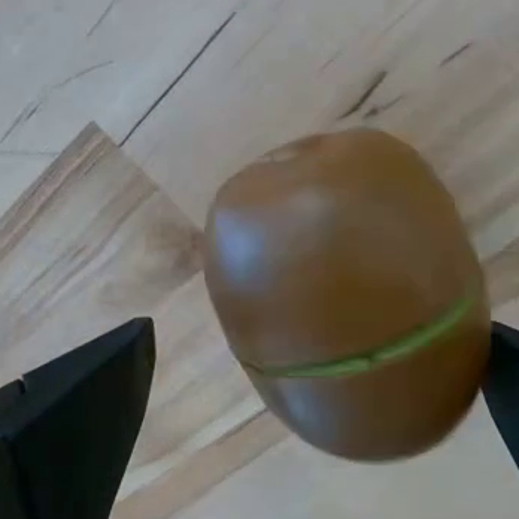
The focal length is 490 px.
The brown kiwi fruit measures 51 mm across.
As far as I can tell, the brown kiwi fruit is 83 mm from the camera.
